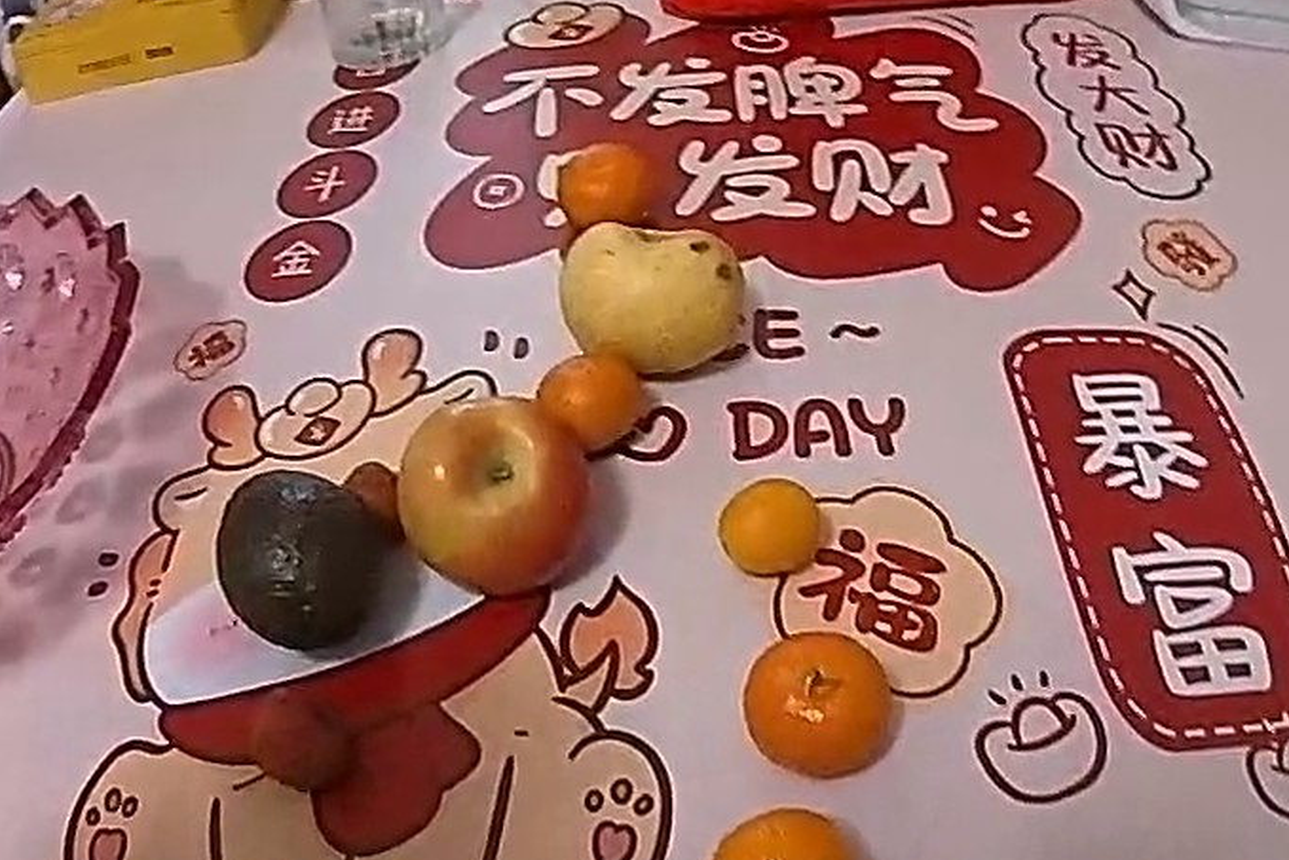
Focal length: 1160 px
Input: with the yellow box seen at (192, 14) as reference, is the red-yellow apple up or down in the image
Output: Down.
Input: Which 3D move takes the red-yellow apple seen at (486, 477) to the dark avocado seen at (308, 555), stated as camera left/right, up/down and forward/back distances? Use m.
Output: 0.055 m to the left, 0.025 m down, 0.018 m back.
Input: Suppose the dark avocado doesn't move. Would the yellow box seen at (192, 14) have to travel farther from the camera or closer to the camera to reach it?
Output: Closer.
Input: right or left: where does the yellow box seen at (192, 14) have to go to get to the red-yellow apple?
Output: Right.
Input: Is the red-yellow apple too wide for a 0.099 m grip?
Output: Nope.
